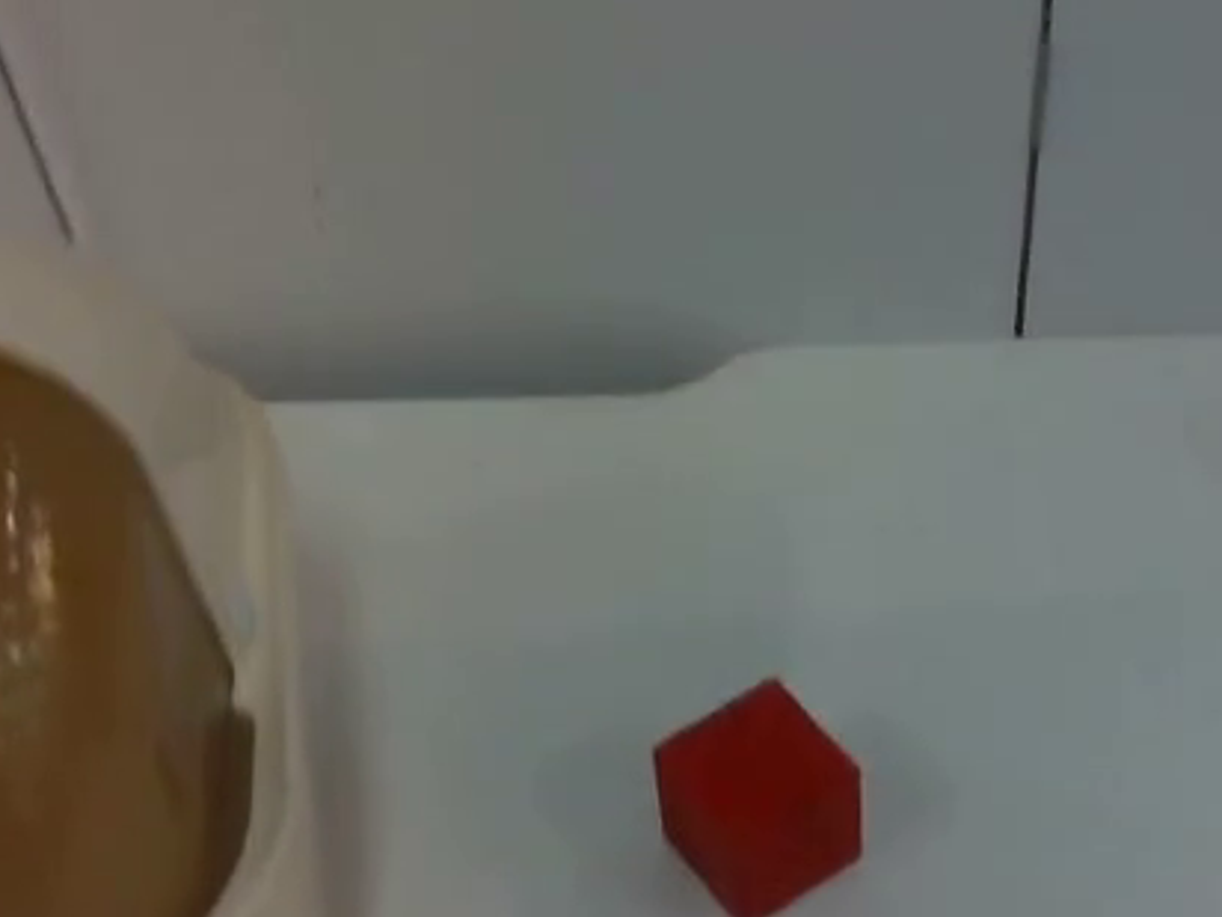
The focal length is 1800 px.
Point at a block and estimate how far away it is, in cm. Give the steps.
Pixel: (757, 796)
Endpoints: (708, 717), (814, 885)
Apparent span = √((814 - 708)² + (885 - 717)²) = 199 px
Physical span ≈ 6.6 cm
Depth = focal length × physical span / apparent span = 1800 × 6.6 / 199 = 59.7 cm
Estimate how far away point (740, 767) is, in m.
0.57
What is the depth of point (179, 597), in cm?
47.3
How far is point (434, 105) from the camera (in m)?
0.71
